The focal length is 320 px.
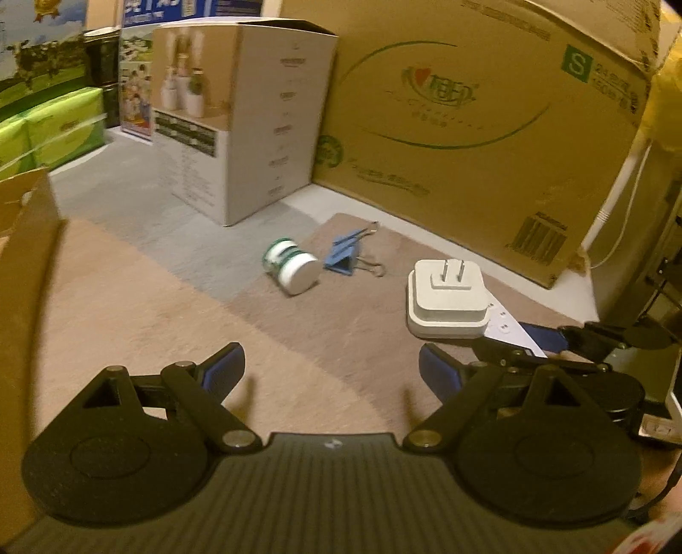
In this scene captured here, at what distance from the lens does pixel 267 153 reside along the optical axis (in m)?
0.271

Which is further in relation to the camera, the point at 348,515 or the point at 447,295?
the point at 447,295

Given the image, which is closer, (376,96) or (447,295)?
(447,295)

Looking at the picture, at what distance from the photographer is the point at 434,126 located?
0.273 m

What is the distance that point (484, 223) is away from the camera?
0.306 meters

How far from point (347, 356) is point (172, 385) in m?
0.138

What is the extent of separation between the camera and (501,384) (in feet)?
0.272

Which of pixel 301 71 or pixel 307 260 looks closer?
pixel 307 260

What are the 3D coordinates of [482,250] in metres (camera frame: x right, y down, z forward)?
(0.165, -0.021, 0.322)

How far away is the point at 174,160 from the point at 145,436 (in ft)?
0.937

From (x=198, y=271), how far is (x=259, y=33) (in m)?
0.188

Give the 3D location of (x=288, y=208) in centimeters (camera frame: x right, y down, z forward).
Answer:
(-4.5, -6.3, 32.0)

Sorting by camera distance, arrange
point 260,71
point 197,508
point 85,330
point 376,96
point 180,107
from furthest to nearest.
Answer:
point 376,96
point 180,107
point 260,71
point 85,330
point 197,508

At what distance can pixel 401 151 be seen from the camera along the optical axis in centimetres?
30.4

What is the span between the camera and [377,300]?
0.248m

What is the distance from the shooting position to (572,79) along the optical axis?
18.1 cm

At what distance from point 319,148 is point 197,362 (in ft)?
0.871

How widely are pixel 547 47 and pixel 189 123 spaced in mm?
324

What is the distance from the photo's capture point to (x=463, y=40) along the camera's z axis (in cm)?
21.1

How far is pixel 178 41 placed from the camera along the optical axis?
19.2 cm

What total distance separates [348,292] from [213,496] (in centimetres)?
20.9

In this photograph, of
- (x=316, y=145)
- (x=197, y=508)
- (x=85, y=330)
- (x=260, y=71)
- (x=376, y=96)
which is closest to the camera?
(x=197, y=508)

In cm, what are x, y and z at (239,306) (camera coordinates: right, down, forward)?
(-6.6, 2.6, 21.7)
